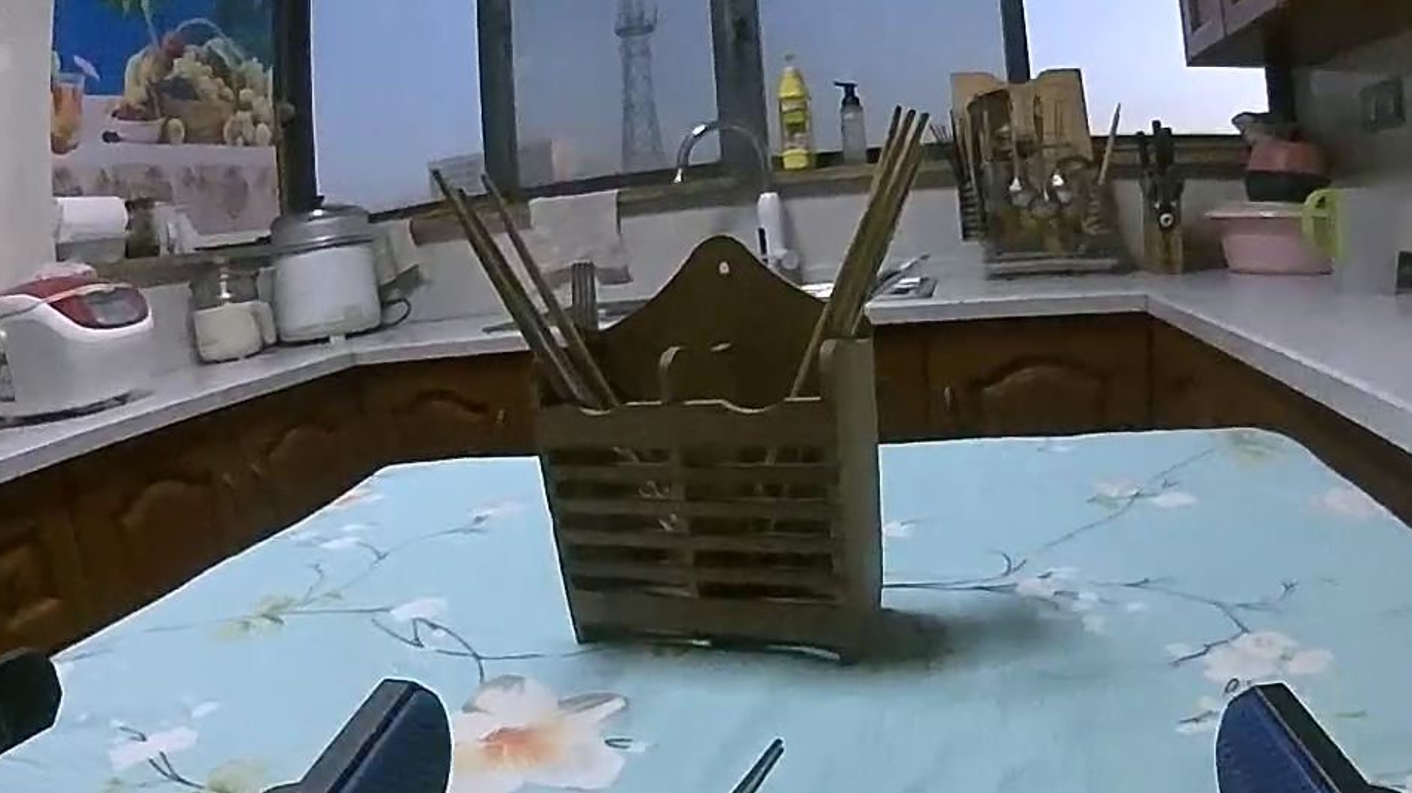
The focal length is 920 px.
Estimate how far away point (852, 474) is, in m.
0.39
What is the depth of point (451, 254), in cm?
210.5
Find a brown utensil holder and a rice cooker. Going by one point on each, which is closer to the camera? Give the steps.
Brown utensil holder: pixel (700, 517), depth ~ 39.8 cm
Rice cooker: pixel (320, 250), depth ~ 181.3 cm
Compare the depths: 39.8 < 181.3
Answer: brown utensil holder
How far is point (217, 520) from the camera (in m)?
1.21
